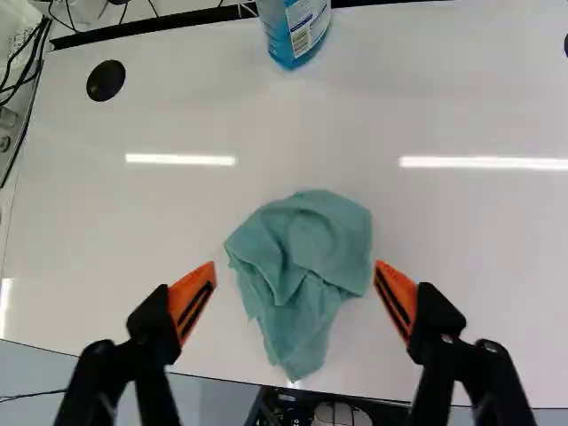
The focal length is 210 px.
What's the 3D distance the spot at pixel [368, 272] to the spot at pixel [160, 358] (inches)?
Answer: 9.9 inches
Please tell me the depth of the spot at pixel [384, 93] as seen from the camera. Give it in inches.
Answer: 12.6 inches
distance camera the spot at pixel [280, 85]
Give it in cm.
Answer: 34.5 centimeters
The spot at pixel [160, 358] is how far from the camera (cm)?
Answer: 10.1 centimeters
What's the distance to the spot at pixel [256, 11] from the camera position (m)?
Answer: 0.365 meters
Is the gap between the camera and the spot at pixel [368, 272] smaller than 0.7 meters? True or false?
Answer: true
